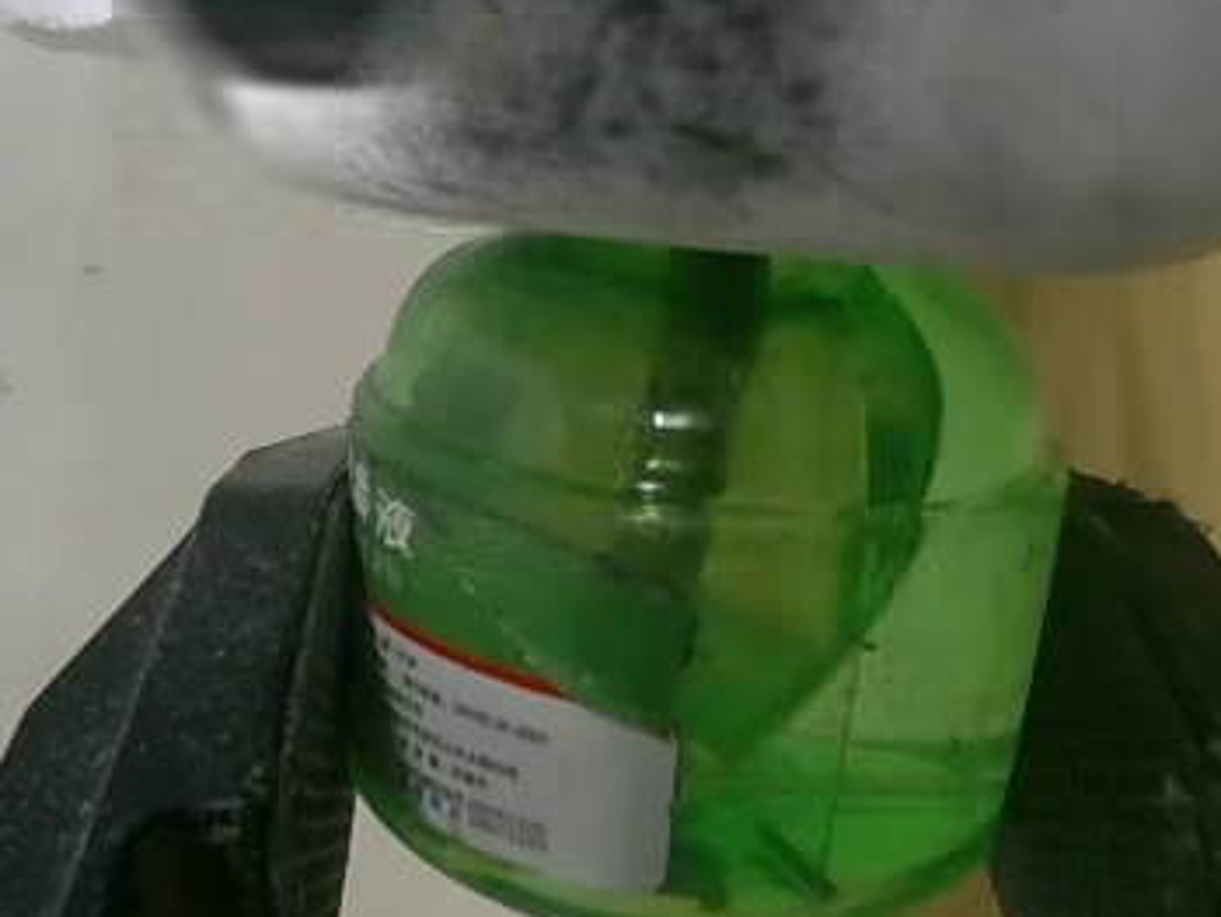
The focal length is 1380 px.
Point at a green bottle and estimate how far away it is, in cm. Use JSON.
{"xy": [709, 517], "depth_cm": 6.6}
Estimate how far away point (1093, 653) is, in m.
0.074
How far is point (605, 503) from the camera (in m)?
0.066
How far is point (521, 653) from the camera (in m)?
0.069
